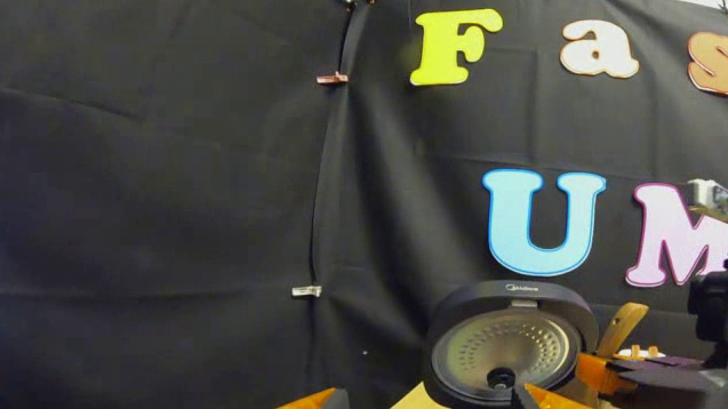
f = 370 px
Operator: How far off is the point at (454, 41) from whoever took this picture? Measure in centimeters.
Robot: 106 cm
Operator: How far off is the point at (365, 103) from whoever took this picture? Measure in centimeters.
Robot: 116 cm
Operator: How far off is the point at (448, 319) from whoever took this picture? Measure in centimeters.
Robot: 42 cm
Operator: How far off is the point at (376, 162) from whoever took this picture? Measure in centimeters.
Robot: 112 cm
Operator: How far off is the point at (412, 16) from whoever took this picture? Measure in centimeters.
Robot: 113 cm
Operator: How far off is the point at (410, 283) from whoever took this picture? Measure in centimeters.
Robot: 105 cm
